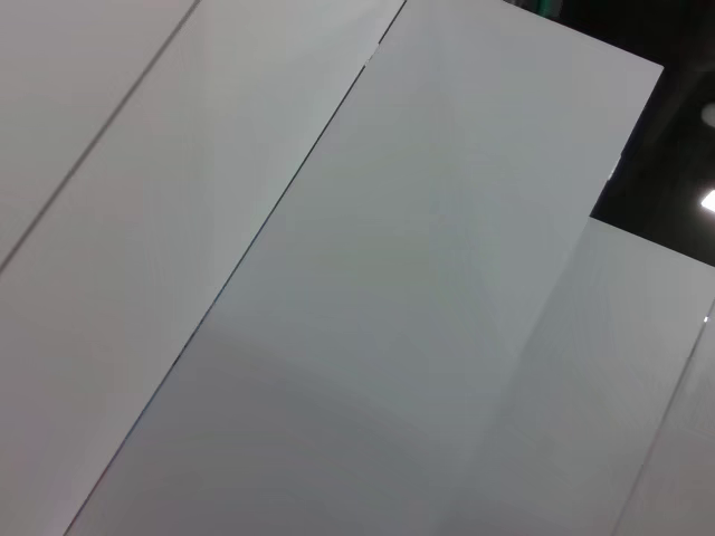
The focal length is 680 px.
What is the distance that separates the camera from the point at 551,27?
100.3cm

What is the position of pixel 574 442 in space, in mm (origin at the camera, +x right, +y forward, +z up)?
(456, 1391, -348)

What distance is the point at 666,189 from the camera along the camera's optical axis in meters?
3.770

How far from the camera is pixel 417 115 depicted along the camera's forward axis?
95.7cm

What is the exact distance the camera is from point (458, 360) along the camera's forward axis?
2.852 feet

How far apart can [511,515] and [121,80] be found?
3.696ft

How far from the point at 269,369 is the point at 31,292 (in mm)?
352

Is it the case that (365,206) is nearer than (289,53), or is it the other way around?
(289,53)

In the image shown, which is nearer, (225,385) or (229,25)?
(229,25)

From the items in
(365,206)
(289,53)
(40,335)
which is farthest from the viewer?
(365,206)

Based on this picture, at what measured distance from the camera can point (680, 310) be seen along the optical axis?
1470mm

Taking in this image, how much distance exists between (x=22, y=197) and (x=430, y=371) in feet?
1.727

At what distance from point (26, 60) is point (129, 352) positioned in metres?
0.372

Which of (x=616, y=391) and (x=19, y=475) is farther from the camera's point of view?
(x=616, y=391)

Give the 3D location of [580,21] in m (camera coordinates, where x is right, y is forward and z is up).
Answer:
(1.242, 3.707, 1.349)

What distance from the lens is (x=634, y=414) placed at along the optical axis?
1.413 metres

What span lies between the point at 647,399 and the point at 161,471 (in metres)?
1.032

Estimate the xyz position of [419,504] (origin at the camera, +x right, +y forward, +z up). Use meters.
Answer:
(0.084, 0.823, -0.281)

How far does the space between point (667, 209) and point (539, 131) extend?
3.145 meters

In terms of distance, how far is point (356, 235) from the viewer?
2.983 ft

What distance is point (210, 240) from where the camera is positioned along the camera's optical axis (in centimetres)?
80.2

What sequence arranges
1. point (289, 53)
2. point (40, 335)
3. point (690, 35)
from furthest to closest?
point (690, 35), point (289, 53), point (40, 335)

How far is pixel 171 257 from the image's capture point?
74.0 cm
